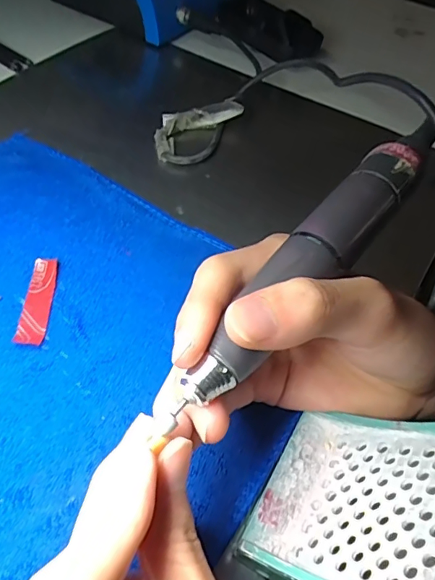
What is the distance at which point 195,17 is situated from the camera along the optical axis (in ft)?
1.45

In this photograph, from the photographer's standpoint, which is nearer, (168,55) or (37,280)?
(37,280)

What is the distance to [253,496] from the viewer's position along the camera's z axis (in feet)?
0.68

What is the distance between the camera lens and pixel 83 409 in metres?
0.22

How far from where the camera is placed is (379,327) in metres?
0.18

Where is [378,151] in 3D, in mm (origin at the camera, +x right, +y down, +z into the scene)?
(72, -62, 214)

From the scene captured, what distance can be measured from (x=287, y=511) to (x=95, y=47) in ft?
1.36

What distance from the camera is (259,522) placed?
7.85 inches

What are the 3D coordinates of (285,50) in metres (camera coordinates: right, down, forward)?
(0.061, -0.217, 0.427)

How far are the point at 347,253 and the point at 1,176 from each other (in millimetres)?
240

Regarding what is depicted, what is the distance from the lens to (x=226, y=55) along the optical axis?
0.45m

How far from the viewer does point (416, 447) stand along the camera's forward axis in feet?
0.64

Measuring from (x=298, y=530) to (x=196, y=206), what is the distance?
0.20m

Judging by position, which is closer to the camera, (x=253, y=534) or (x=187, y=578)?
(x=187, y=578)

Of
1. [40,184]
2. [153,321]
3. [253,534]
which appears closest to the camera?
[253,534]

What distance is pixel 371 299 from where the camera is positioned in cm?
17.4

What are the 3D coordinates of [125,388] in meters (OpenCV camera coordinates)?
(-0.045, 0.048, 0.232)

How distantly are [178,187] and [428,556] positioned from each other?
0.813 ft

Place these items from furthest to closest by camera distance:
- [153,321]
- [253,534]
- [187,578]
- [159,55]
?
[159,55], [153,321], [253,534], [187,578]

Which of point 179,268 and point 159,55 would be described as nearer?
point 179,268

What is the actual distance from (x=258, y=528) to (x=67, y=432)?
93mm

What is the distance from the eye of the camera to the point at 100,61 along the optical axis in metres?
0.42

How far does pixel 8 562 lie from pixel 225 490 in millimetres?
91
